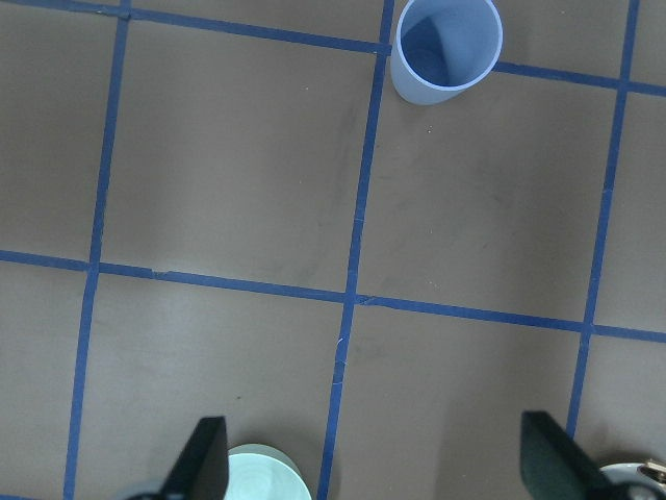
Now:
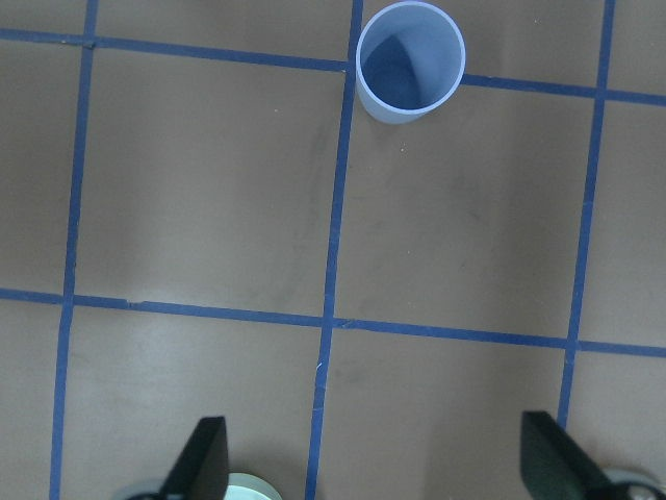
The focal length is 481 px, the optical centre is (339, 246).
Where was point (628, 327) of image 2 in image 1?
[641, 313]
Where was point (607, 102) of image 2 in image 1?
[629, 94]
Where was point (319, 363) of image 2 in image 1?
[340, 338]
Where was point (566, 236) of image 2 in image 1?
[585, 222]
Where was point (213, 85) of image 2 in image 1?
[247, 61]
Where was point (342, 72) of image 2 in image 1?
[374, 53]
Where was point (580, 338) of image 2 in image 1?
[595, 322]
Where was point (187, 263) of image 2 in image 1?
[214, 234]
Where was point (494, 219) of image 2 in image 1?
[516, 203]
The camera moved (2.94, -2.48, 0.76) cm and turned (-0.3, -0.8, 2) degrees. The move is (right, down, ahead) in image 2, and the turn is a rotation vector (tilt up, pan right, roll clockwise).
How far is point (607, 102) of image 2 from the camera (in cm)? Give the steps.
In image 1: (629, 94)
Lens distortion: small
Corrected for the turn = (629, 94) rotated by (0.3, 0.8, -2) degrees = (633, 80)
Parallax in x = 633 − 607 = 26 px
Pixels from centre = 633 − 339 = 294 px
Depth = (focal length × move right − pixels from centre × move ahead) / parallax = (481 × 2.94 − 294 × 0.76) / 26 = (1414.14 − 223.44) / 26 = 1190.7 / 26 = 45.8 cm
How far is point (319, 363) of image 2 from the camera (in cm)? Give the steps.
In image 1: (340, 338)
Lens distortion: small
Corrected for the turn = (340, 338) rotated by (0.3, 0.8, -2) degrees = (350, 335)
Parallax in x = 350 − 319 = 31 px
Pixels from centre = 350 − 339 = 11 px
Depth = (focal length × move right − pixels from centre × move ahead) / parallax = (481 × 2.94 − 11 × 0.76) / 31 = (1414.14 − 8.36) / 31 = 1405.78 / 31 = 45.3 cm
